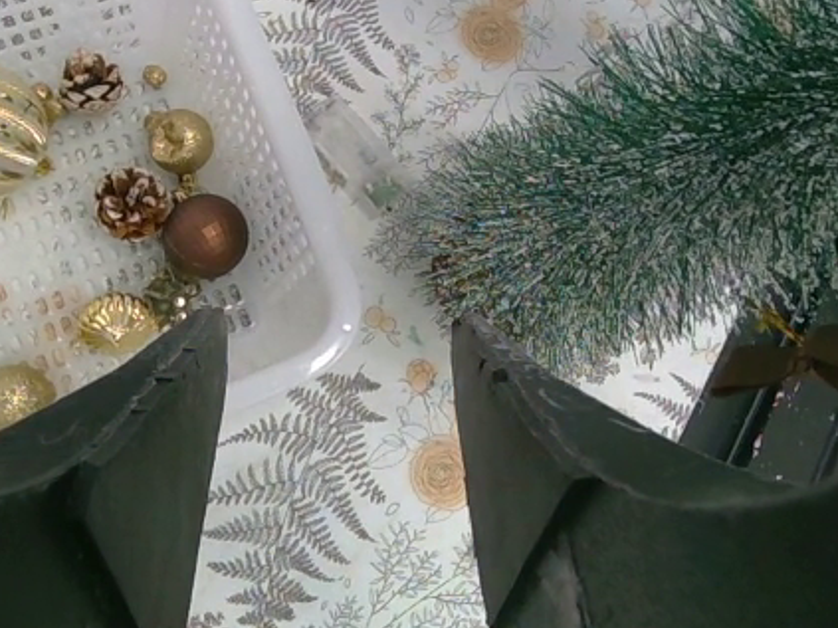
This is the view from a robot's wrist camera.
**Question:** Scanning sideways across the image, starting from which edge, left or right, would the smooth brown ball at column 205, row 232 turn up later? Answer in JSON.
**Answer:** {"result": "right"}

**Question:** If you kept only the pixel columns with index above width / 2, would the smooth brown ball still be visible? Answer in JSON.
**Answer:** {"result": "no"}

